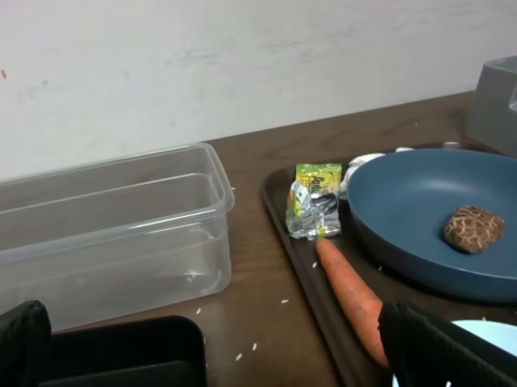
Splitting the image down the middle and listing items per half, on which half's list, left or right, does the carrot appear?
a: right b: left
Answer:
a
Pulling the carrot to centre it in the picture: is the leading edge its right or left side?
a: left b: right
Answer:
a
